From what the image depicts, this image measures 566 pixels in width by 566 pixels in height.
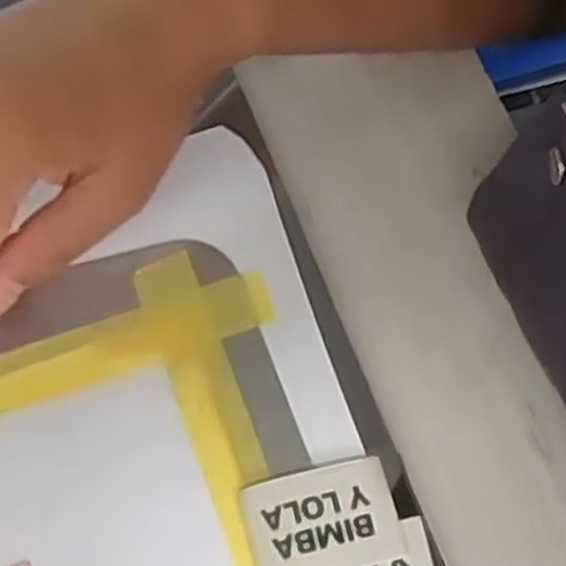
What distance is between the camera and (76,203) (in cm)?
30.1

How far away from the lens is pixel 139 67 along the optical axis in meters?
0.296

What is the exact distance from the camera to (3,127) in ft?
0.913

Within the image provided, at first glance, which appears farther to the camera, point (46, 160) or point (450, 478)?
point (450, 478)

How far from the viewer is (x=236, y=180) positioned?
0.371 meters

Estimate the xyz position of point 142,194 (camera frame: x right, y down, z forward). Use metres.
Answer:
(-0.048, -0.030, 0.309)

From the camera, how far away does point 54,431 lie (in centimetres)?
33.7

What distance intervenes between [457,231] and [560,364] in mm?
115

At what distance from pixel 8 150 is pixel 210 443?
0.128 meters

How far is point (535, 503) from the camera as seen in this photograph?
326mm

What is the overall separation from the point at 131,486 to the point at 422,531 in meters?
0.115

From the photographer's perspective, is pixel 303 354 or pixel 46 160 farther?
pixel 303 354

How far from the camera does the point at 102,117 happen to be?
0.294m

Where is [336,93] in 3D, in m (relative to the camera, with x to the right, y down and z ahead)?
(0.026, -0.087, 0.398)

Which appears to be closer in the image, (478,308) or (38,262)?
(38,262)

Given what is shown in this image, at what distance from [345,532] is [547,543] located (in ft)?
0.280

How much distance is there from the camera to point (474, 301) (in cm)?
36.4

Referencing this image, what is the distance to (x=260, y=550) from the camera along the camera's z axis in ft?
1.016

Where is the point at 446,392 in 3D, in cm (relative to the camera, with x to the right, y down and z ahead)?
(7.0, 4.7, 34.6)

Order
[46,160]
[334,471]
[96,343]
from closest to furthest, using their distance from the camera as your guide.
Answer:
[46,160], [334,471], [96,343]

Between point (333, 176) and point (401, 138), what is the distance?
1.47 inches

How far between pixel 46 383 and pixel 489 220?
7.27 inches

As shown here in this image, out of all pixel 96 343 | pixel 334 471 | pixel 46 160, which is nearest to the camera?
pixel 46 160
